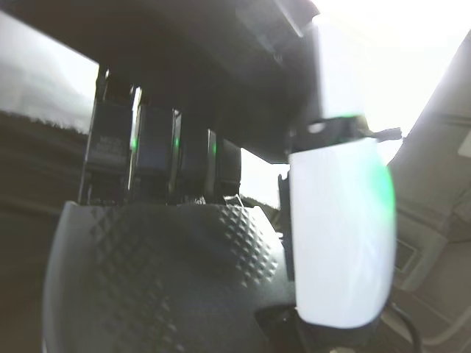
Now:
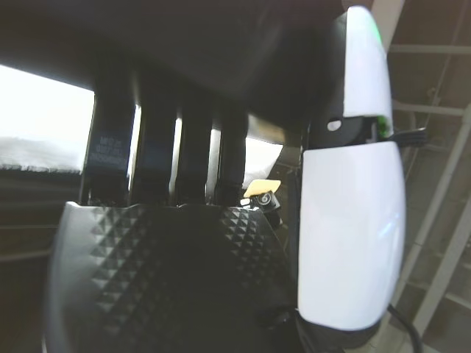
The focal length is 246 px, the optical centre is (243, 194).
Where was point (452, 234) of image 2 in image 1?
out of view
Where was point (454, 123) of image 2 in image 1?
out of view
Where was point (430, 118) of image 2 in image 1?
out of view
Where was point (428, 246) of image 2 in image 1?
out of view
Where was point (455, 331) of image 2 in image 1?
out of view
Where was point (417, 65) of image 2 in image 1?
out of view
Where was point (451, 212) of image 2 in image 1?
out of view
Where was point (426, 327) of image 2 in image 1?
out of view
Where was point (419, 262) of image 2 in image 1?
out of view
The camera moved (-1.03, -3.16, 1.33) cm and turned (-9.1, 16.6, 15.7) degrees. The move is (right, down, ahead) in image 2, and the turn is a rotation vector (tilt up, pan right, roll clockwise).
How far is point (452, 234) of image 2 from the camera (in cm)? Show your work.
In image 1: out of view, so can't triangulate
Depth ~ 175.3 cm
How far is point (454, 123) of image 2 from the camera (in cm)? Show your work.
In image 1: out of view, so can't triangulate
Depth ~ 177.3 cm
